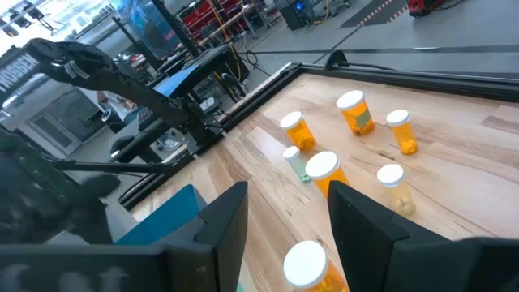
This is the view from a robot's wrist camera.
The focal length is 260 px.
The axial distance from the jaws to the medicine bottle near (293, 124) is 36.5 cm.
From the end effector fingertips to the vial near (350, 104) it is 34.5 cm.
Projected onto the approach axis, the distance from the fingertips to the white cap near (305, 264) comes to 10.1 cm.
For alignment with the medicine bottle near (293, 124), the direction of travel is right.
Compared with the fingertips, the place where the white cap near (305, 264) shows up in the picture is lower.
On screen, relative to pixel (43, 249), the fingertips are higher.
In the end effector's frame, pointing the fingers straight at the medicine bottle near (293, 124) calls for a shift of 4.4 cm right and 7.0 cm down.
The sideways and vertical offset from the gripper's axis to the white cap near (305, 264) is 3.0 cm right and 13.7 cm down.
